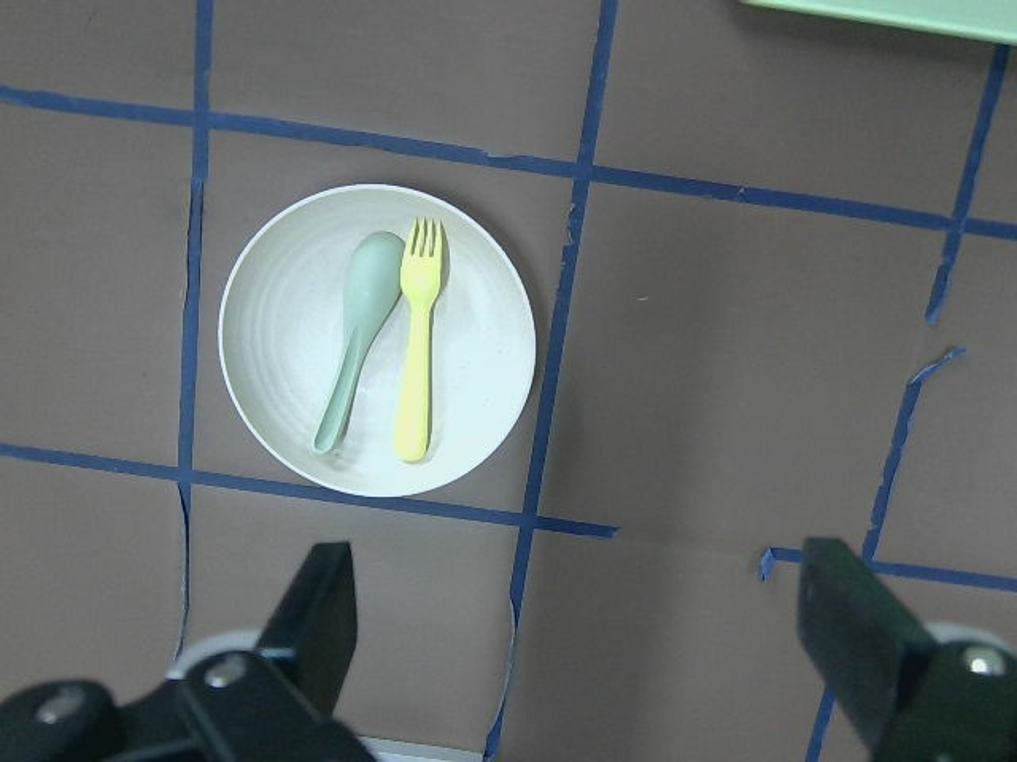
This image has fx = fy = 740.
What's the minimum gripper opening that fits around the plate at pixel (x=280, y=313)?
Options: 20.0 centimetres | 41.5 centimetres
20.0 centimetres
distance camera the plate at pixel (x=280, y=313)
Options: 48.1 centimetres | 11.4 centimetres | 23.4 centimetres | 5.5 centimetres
48.1 centimetres
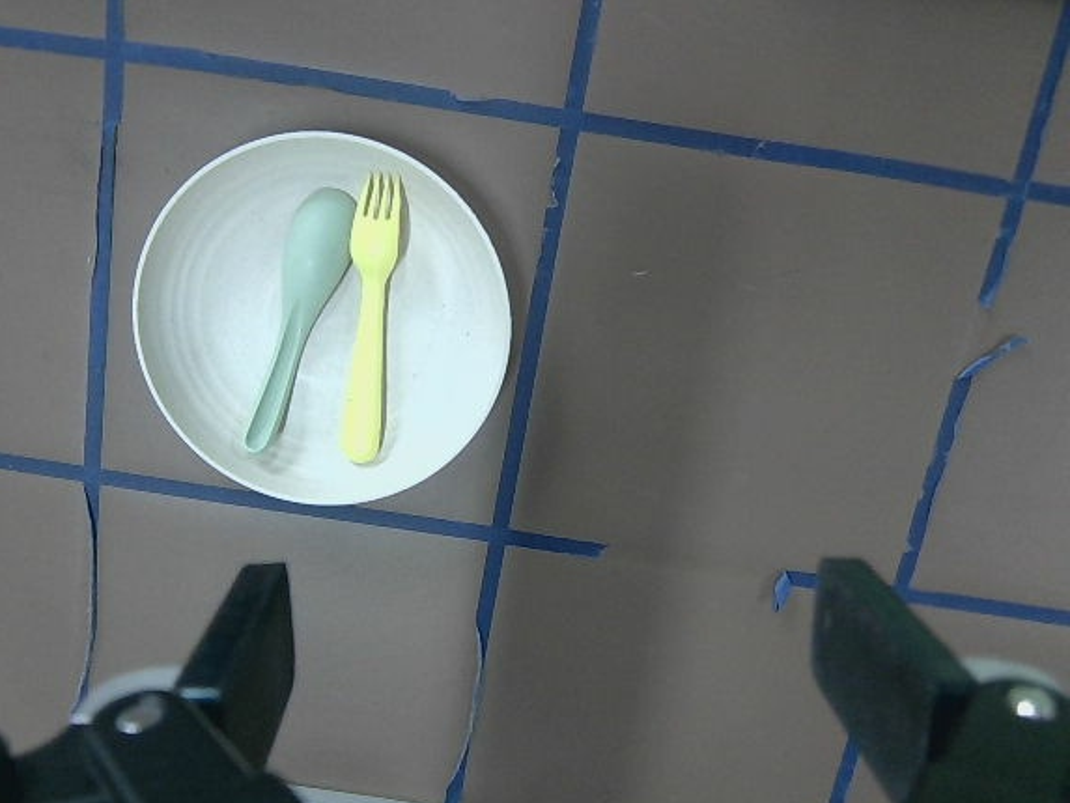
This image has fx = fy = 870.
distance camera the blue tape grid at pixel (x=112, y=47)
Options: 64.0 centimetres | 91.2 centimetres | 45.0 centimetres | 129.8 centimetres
45.0 centimetres
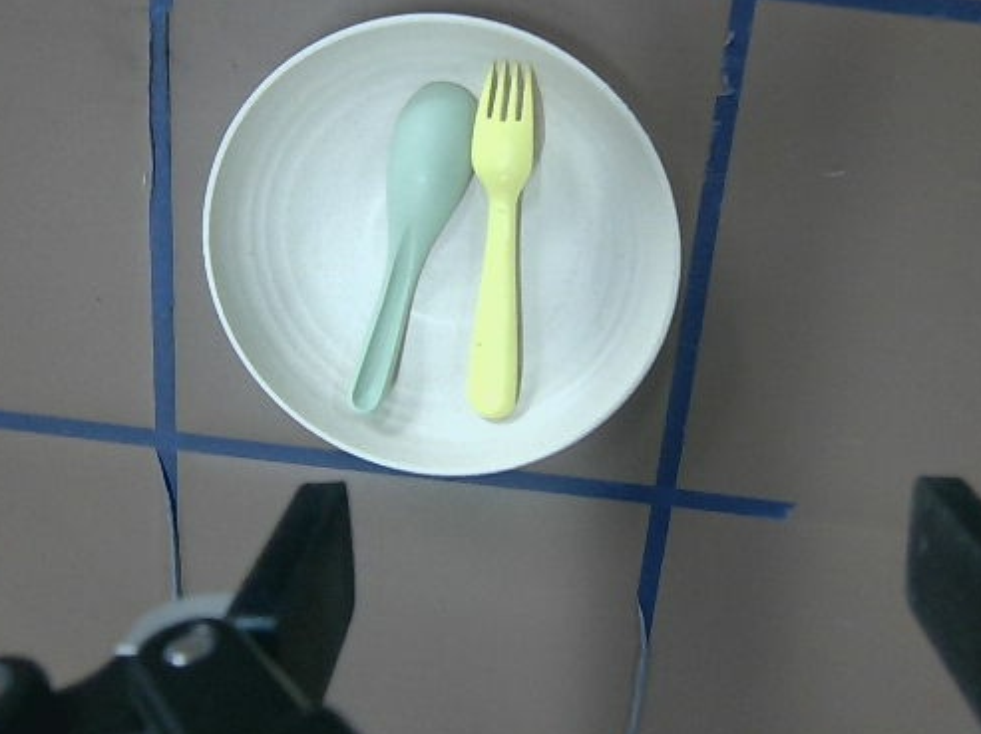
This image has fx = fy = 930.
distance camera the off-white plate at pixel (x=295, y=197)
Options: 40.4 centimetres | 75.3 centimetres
40.4 centimetres
